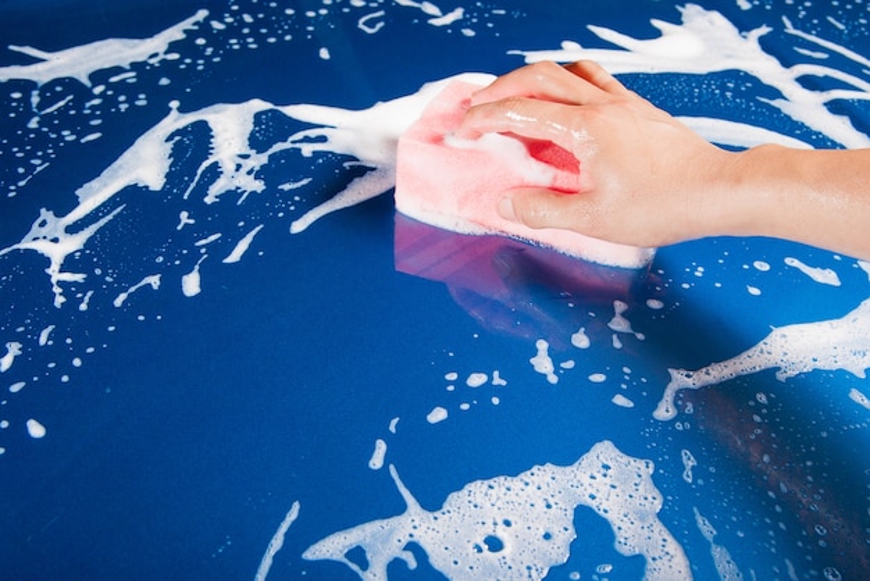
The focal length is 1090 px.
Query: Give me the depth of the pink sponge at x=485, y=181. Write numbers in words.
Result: Six hundred seventy-one millimetres
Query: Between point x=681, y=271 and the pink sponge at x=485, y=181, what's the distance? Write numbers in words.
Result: One hundred thirty-four millimetres
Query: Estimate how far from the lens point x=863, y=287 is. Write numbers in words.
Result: Six hundred seventy-eight millimetres
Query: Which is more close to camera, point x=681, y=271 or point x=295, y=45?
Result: Point x=681, y=271
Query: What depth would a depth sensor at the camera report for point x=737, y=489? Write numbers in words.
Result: Five hundred seventy-one millimetres
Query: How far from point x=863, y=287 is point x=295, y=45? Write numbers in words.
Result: Four hundred fifty-one millimetres
